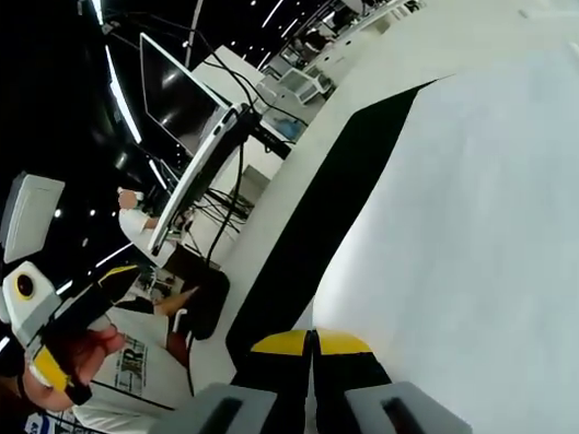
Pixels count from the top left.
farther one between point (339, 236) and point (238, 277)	Point (238, 277).
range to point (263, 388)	0.057 metres.
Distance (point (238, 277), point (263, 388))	0.229 metres.
